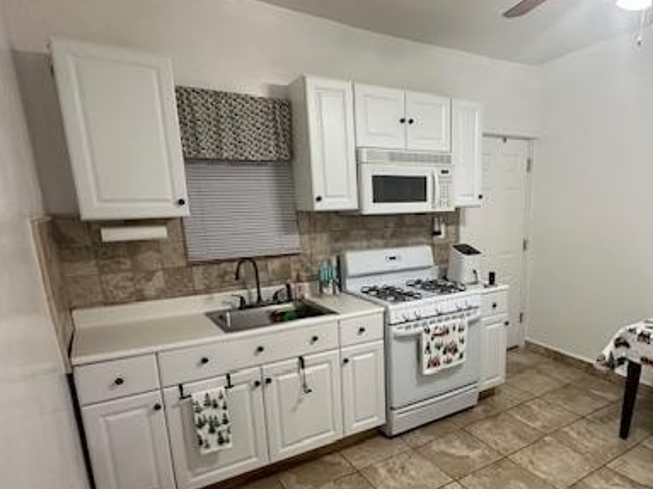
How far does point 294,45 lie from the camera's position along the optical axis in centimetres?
292

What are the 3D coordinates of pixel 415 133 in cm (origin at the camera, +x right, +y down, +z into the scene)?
(64, -73, 288)

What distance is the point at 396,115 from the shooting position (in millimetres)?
2830

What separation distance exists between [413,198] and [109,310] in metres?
1.91

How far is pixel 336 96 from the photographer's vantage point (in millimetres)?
2681

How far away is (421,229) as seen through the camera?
132 inches

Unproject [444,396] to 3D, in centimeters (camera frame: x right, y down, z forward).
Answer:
(83, 106, 268)

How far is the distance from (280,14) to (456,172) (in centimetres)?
148

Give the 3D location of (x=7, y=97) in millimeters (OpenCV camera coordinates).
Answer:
(-1130, -510, 1934)

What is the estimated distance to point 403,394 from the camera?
8.36 feet

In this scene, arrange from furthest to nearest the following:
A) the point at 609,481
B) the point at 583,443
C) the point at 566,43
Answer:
1. the point at 566,43
2. the point at 583,443
3. the point at 609,481

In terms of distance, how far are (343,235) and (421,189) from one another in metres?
0.64

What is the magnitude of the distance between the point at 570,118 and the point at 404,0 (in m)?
1.77

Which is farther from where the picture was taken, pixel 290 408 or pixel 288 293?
pixel 288 293

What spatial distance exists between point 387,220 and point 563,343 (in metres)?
2.03

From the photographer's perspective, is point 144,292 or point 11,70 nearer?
point 11,70

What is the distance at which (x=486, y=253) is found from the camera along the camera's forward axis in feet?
12.0

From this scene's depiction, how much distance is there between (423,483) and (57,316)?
1.88 meters

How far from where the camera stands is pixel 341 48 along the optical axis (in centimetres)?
305

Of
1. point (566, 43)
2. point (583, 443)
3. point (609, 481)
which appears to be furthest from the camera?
point (566, 43)

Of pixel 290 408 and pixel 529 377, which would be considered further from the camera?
pixel 529 377

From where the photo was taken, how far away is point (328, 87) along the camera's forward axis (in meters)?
2.66

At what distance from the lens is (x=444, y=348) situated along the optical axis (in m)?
2.58
